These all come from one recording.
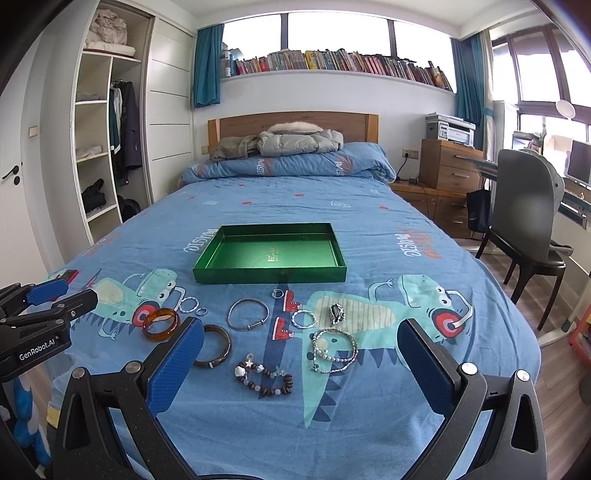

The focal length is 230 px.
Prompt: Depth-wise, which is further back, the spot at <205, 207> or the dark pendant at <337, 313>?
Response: The spot at <205, 207>.

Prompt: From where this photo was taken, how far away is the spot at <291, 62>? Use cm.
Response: 157.1 centimeters.

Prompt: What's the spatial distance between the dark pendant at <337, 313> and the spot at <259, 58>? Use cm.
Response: 234.5 centimeters.

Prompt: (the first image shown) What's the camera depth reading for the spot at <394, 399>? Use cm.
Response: 22.7 centimeters.

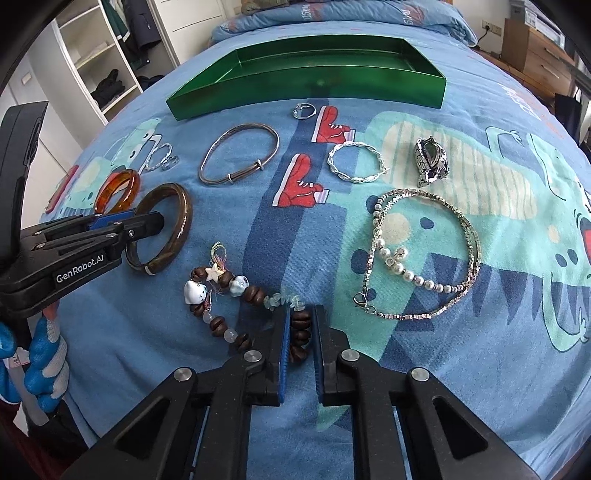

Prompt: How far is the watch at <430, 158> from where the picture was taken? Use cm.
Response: 12.7 centimeters.

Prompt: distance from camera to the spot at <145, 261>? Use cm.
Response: 14.0 centimeters.

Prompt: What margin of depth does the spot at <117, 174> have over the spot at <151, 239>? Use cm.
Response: 6.7 centimeters.

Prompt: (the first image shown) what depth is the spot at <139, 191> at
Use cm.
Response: 147.1 centimeters.

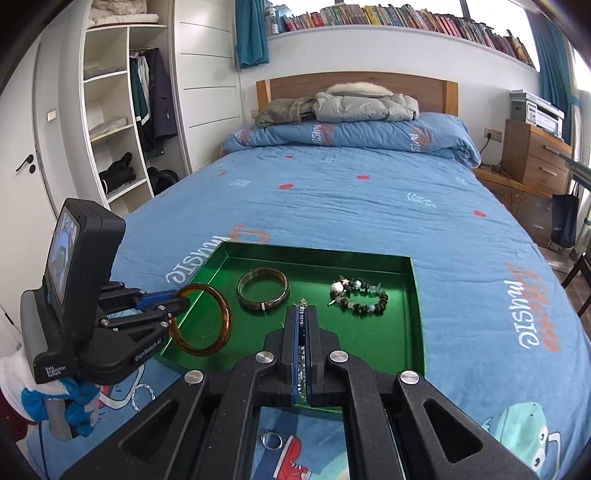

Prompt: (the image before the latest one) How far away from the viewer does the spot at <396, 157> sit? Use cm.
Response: 13.7 centimeters.

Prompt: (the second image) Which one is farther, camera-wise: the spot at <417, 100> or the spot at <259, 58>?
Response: The spot at <259, 58>.

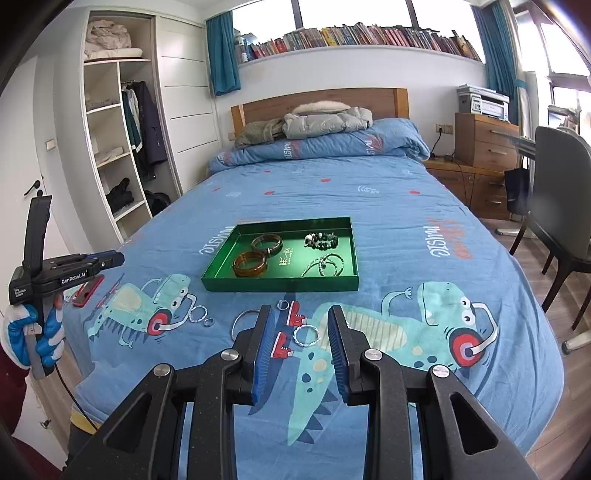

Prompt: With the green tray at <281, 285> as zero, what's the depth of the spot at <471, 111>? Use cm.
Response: 73.3 centimeters.

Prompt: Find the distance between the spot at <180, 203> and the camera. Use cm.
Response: 105.1 centimeters.

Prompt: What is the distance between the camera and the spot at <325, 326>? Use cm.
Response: 34.0 centimeters.

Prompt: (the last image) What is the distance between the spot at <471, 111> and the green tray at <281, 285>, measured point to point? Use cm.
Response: 192.4 centimeters.

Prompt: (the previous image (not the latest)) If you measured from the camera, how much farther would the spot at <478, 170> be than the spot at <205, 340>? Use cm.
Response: 79.2 centimeters.

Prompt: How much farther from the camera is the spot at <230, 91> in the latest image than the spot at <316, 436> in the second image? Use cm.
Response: 161.9 centimeters.

